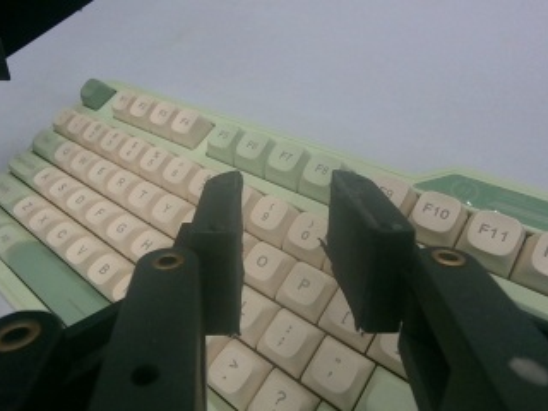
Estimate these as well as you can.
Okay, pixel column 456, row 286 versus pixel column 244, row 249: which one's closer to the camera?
It looks like pixel column 456, row 286 is nearer.
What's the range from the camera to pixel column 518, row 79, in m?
Around 0.220 m.
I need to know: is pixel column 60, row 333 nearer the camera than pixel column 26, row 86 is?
Yep
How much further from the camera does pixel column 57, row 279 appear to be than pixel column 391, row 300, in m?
It's 0.085 m deeper.
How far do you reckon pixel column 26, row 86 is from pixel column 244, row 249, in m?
About 0.334 m.
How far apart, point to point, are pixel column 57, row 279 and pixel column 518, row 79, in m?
Straight line: 0.269 m.
